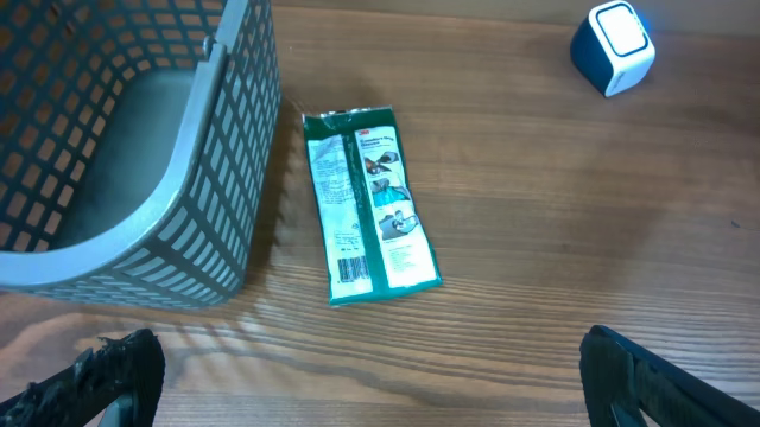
Operator: The packet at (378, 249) closer than 0.6 m to the fingertips? (Y/N)
Robot: Y
